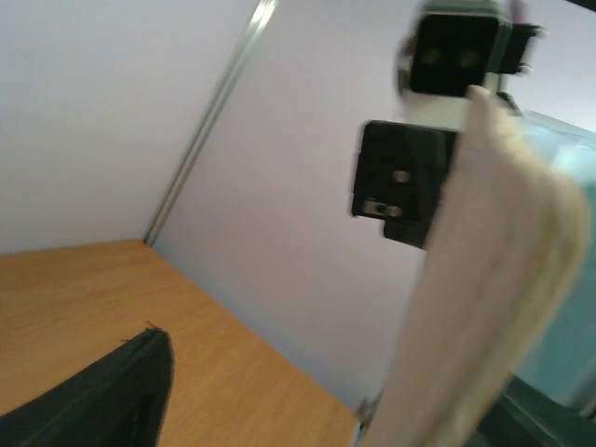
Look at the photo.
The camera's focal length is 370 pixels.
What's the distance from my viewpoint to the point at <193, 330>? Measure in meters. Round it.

Approx. 0.75 m

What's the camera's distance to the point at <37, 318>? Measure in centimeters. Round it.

Approx. 57 cm

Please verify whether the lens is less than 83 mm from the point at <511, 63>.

No

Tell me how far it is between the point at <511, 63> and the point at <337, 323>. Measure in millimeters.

Approx. 727 mm

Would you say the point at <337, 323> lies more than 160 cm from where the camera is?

No

